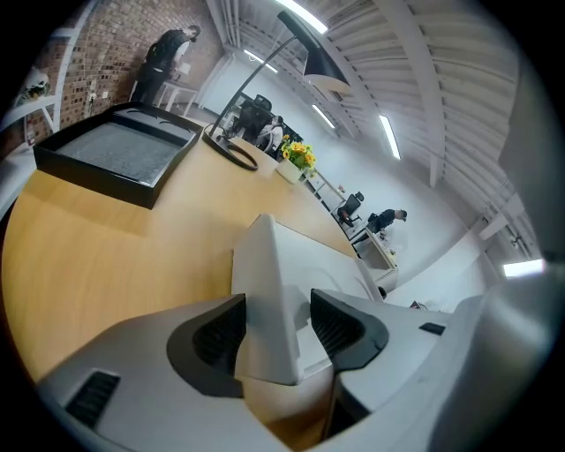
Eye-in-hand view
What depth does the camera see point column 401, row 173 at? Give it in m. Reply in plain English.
In this image, the depth of point column 401, row 173 is roughly 2.78 m.
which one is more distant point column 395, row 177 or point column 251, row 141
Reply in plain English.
In this photo, of point column 395, row 177 and point column 251, row 141, the more distant one is point column 395, row 177.
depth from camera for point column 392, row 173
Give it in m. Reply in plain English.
The picture puts point column 392, row 173 at a depth of 2.96 m.
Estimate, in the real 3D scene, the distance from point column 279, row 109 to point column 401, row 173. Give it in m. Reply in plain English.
In the real scene, point column 279, row 109 and point column 401, row 173 are separated by 4.47 m, point to point.
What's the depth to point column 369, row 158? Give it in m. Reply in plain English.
The range from the camera to point column 369, row 158 is 3.58 m.
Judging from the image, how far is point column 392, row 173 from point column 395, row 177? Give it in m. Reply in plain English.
Measured point to point, point column 392, row 173 and point column 395, row 177 are 0.16 m apart.
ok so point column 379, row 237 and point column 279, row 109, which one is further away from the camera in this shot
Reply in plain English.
Of point column 379, row 237 and point column 279, row 109, the one with the larger depth is point column 279, row 109.
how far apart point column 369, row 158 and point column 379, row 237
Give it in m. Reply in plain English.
Straight-line distance, point column 369, row 158 to point column 379, row 237: 2.64 m.
